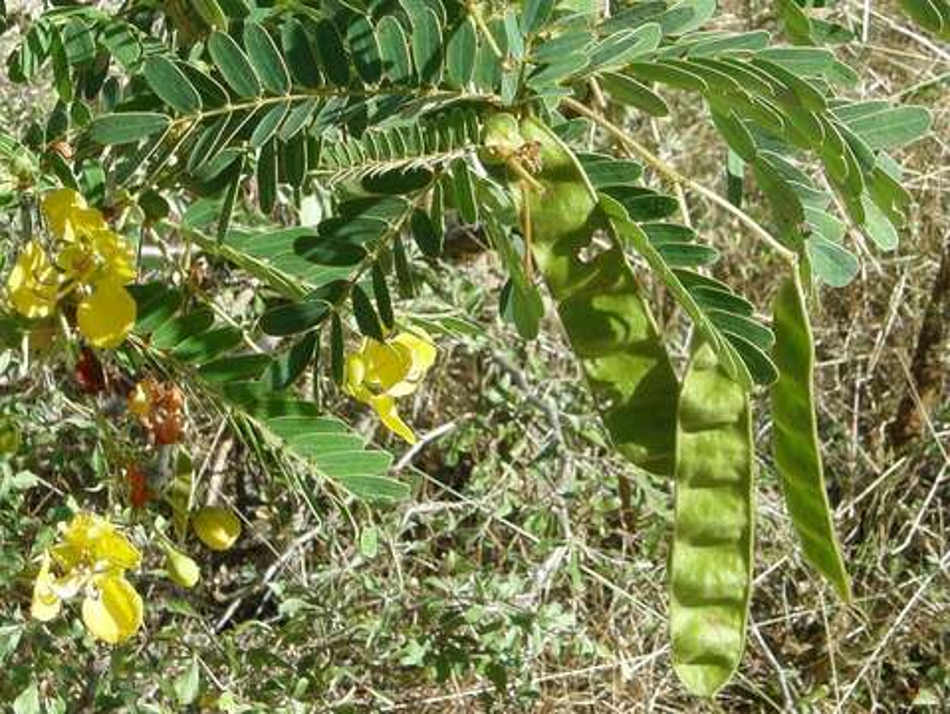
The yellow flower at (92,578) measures 0.035 m across.
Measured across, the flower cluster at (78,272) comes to 0.044 m.
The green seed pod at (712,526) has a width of 0.021 m.
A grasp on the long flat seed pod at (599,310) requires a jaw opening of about 0.022 m.
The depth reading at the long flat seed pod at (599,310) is 0.657 m.
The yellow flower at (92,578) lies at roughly 0.716 m from the camera.
